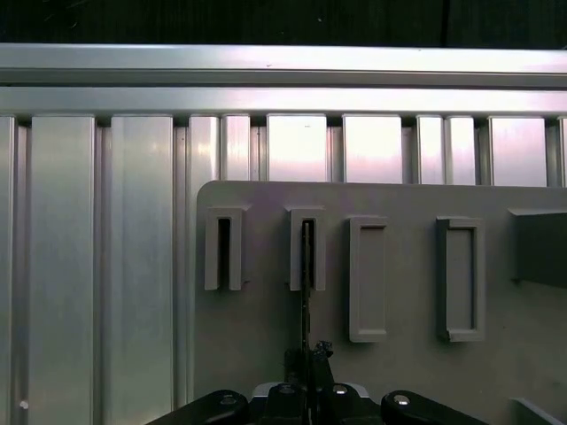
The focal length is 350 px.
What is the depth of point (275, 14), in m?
1.010
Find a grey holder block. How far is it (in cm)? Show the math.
Position in the image: (462, 254)
Opposite edges: (461, 217), (461, 341)
Span in pixels = 341 - 217 = 124 px
Physical span ≈ 5.8 cm
Depth = focal length × physical span / span in pixels = 350 × 5.8 / 124 = 16.4 cm
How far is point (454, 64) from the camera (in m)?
0.185
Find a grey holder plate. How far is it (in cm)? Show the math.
Position in the image: (416, 267)
Opposite edges: (379, 398), (384, 185)
Span in pixels = √((384 - 379)² + (398 - 185)²) = 213 px
Physical span ≈ 10.5 cm
Depth = focal length × physical span / span in pixels = 350 × 10.5 / 213 = 17.3 cm
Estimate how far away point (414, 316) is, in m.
0.173
